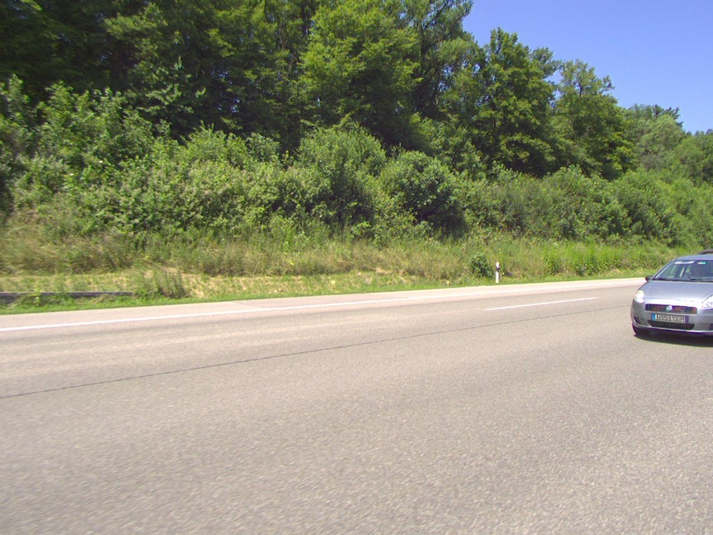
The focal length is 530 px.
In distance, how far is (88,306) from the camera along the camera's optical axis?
14.6m

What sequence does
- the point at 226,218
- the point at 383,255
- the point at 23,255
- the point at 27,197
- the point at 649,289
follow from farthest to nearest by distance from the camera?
1. the point at 383,255
2. the point at 226,218
3. the point at 27,197
4. the point at 23,255
5. the point at 649,289

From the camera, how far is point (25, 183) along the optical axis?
18.9 metres

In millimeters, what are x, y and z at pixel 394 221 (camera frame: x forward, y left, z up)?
(28763, -2080, 2431)

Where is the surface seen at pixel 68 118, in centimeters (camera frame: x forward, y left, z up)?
(2131, 1174, 582)

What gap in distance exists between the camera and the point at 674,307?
29.0ft

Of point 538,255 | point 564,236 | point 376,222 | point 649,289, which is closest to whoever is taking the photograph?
point 649,289

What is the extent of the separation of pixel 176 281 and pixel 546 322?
39.5 ft

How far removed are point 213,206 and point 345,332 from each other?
14233mm

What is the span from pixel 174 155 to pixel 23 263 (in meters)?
10.1

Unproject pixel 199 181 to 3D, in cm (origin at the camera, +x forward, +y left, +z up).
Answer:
(2242, 670, 352)

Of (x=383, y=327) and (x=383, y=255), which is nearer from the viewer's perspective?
(x=383, y=327)

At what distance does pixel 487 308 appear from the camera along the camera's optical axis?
14.2m

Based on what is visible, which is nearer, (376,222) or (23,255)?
(23,255)

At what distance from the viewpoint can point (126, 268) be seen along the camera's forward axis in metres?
18.5

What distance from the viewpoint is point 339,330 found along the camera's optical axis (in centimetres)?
1005

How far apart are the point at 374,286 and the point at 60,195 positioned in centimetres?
1260

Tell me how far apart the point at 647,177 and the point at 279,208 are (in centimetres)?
4806

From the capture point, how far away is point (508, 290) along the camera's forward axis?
21051 mm

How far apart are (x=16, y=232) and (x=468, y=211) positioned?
24393mm

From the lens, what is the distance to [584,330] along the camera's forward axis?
9.99m

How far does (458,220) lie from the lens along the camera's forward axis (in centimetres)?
3290

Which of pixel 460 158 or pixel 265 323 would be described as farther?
pixel 460 158
